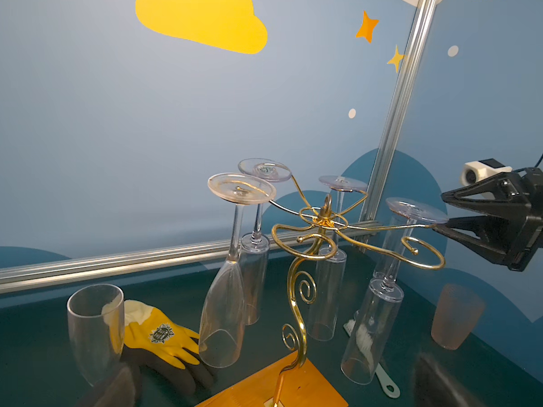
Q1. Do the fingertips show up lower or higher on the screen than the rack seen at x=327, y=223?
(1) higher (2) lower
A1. 2

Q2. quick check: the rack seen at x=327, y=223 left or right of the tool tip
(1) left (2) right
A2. 2

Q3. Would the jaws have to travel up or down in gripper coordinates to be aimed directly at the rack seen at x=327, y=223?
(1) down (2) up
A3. 1

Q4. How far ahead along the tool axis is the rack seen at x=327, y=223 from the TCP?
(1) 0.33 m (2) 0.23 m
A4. 2

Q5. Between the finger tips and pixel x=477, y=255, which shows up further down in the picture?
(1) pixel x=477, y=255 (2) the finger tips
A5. 2

